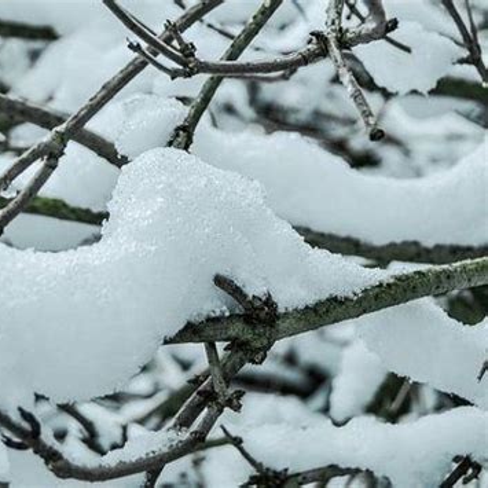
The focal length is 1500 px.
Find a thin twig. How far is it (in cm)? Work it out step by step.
Position in the image: (216, 371)
Edge pixels: (208, 342), (224, 403)
Size in the image = sqrt((224 - 208)**2 + (403 - 342)**2) = 63 px
True size ~ 3.0 cm
Depth = focal length * true size / size in the image = 1500 * 3.0 / 63 = 71.4 cm
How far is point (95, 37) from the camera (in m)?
1.243
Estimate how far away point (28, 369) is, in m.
0.697
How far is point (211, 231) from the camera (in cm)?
75.5
